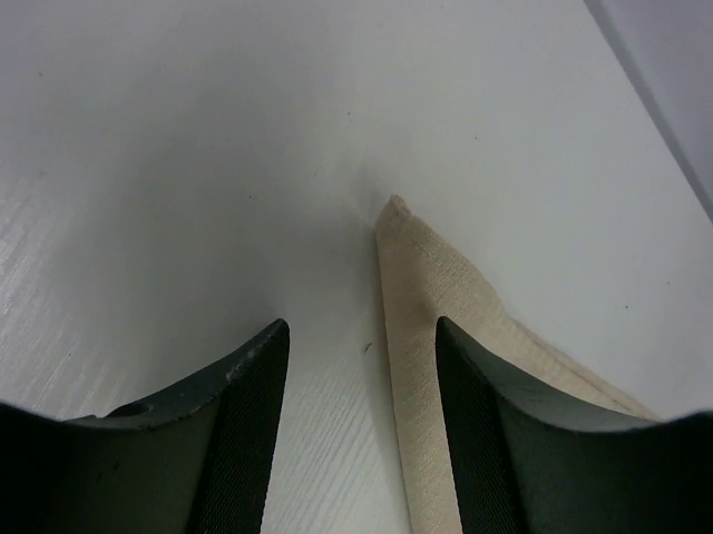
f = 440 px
Which lies at a shorter distance from the camera: the napkin at (418, 323) or the point at (87, 299)? Answer N/A if you can't see it.
point at (87, 299)
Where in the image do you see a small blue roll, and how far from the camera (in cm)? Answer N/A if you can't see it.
N/A
